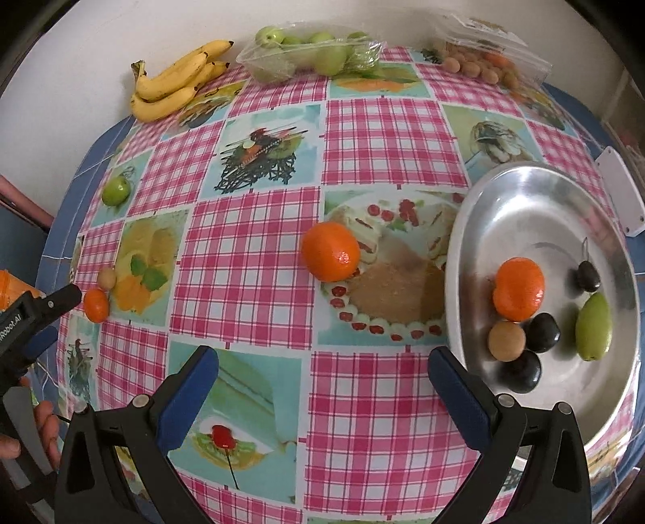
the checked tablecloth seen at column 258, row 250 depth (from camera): 182 millimetres
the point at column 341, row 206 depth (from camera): 180 millimetres
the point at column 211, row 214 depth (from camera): 202 millimetres
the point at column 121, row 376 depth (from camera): 172 millimetres
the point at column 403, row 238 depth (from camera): 165 millimetres
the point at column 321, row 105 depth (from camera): 220 millimetres
